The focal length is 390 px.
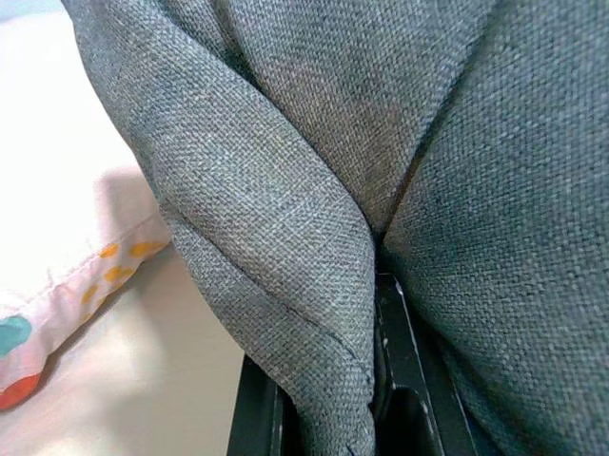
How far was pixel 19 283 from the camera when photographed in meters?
0.25

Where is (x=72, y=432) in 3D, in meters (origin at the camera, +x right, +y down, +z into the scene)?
(-0.182, 0.159, 0.297)

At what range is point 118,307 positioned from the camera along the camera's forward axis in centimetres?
35.7

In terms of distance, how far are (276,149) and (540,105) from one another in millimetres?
40

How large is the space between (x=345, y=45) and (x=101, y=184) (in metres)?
0.27

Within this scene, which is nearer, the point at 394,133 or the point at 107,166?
the point at 394,133

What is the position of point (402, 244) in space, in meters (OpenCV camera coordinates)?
(0.018, 0.003, 0.072)

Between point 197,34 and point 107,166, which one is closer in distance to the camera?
point 197,34

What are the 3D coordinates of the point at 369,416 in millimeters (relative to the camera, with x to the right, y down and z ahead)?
(10, 31, 64)

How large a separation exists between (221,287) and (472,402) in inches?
1.96

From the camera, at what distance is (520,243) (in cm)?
5.7

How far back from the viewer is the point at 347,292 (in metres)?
0.06

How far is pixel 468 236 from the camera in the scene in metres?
0.06

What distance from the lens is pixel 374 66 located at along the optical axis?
6.1 cm

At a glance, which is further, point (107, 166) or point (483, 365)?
point (107, 166)

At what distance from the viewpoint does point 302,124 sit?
0.231 feet

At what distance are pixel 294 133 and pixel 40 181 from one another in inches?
10.72

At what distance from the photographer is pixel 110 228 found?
0.938 ft

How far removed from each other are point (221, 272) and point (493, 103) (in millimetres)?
50

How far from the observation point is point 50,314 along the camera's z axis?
274 millimetres
